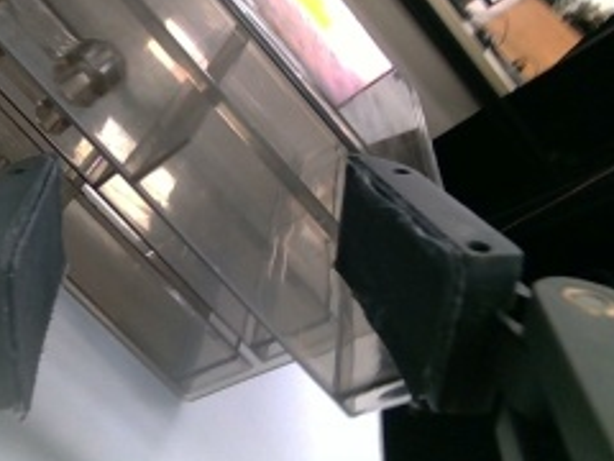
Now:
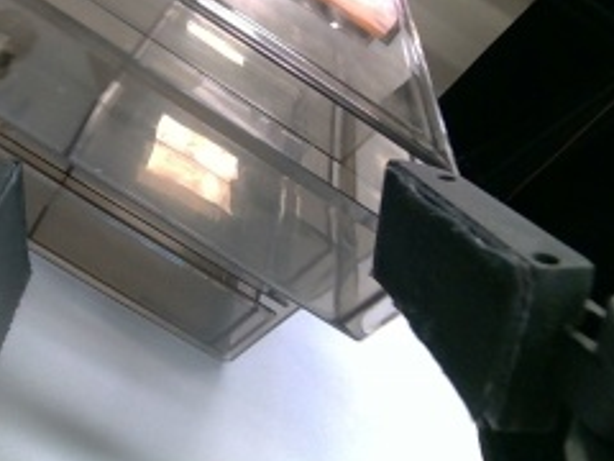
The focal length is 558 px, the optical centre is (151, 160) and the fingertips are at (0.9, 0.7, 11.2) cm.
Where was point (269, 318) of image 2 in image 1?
[244, 370]
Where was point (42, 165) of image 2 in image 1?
[67, 169]
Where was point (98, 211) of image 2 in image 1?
[108, 226]
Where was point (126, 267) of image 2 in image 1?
[116, 288]
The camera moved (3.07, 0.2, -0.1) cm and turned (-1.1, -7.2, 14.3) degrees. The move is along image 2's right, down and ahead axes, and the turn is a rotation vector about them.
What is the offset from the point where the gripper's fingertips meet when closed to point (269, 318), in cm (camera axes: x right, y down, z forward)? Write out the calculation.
Match in image 1: (244, 370)
Lens distortion: small
With the camera's turn undone = (244, 370) rotated by (1.1, 7.2, -14.3) degrees = (366, 326)
Disparity in x = 366 − 269 = 97 px
Pixels from centre = 366 − 151 = 215 px
Depth = (focal length × move right − pixels from centre × move ahead) / disparity = (558 × 3.07 − 215 × (-0.1)) / 97 = (1713.06 − (-21.5)) / 97 = 1734.56 / 97 = 17.9 cm
Right of the camera = (x − centre x) × depth / focal length = (269 − 151) × 17.9 / 558 = 3.8 cm
Down from the camera = (y − centre y) × depth / focal length = (318 − 160) × 17.9 / 558 = 5.1 cm
Offset = (right, down, depth) − fingertips = (3.8, 5.1, 17.9) − (0.9, 0.7, 11.2) = (2.9, 4.4, 6.7) cm
Between the fingers? no
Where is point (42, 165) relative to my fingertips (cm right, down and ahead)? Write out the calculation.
Match in image 1: (67, 169)
Lens distortion: small
With the camera's turn undone = (67, 169) rotated by (1.1, 7.2, -14.3) degrees = (140, 170)
Disparity in x = 140 − 42 = 98 px
Pixels from centre = 140 − 151 = -11 px
Depth = (focal length × move right − pixels from centre × move ahead) / disparity = (558 × 3.07 − (-11) × (-0.1)) / 98 = (1713.06 − 1.1) / 98 = 1711.96 / 98 = 17.5 cm
Right of the camera = (x − centre x) × depth / focal length = (42 − 151) × 17.5 / 558 = -3.4 cm
Down from the camera = (y − centre y) × depth / focal length = (165 − 160) × 17.5 / 558 = 0.2 cm
Offset = (right, down, depth) − fingertips = (-3.4, 0.2, 17.5) − (0.9, 0.7, 11.2) = (-4.3, -0.5, 6.3) cm
Between the fingers? no
